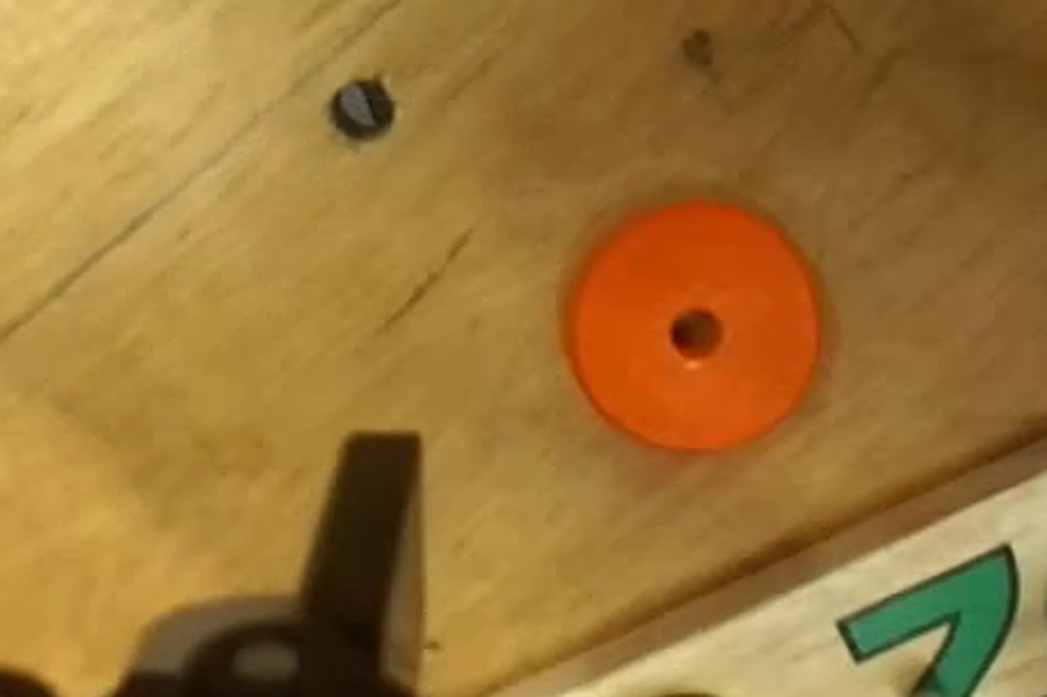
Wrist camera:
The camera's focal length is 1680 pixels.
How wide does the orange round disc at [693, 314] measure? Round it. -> 4 cm
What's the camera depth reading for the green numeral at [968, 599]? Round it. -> 25 cm
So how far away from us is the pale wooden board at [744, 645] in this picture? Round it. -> 25 cm
